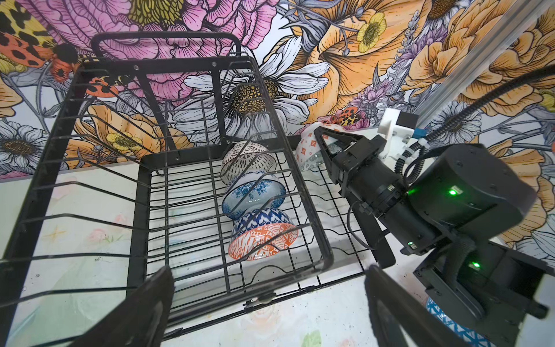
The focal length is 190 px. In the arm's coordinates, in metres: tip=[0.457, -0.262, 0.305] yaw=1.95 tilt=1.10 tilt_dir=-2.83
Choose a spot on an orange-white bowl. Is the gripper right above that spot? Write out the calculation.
Orange-white bowl: pixel (304, 152)
Spot straight below the gripper: (259, 291)
Error right in the image ~ 0.083 m
Error up in the image ~ 0.207 m
Image right, in the arm's axes = (cos(yaw), sin(yaw)) = (cos(1.95), sin(1.95)) = (-0.370, 0.929)
Image up, in the arm's axes = (-sin(yaw), cos(yaw)) = (-0.929, -0.370)
Move = error right * image right + error up * image up = 0.083 * (-0.370, 0.929) + 0.207 * (-0.929, -0.370) = (-0.223, 0.001) m
New position = tip + move = (0.457, -0.262) + (-0.223, 0.001) = (0.234, -0.261) m
Distance to move = sqrt((-0.223)**2 + 0.001**2) = 0.223 m
Lined up (within 0.02 m)? 0.223 >= 0.02, so no
